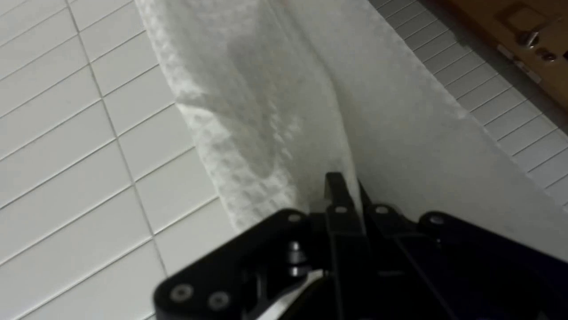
Question: How far off is the spot at pixel (215, 230) from whoever took this picture? Tell me briefly.
Answer: Roughly 14.7 in.

Question: What's the camera's distance to the spot at pixel (539, 17)? Tell me briefly.
Answer: 48.4 in.

Question: distance camera the spot at pixel (273, 230)
Tell me briefly.
Answer: That's 4.3 in.

Question: Give me the direct distance from the spot at pixel (144, 145) to the spot at pixel (273, 230). Tell me briefly.
Answer: Best guess: 14.6 in.

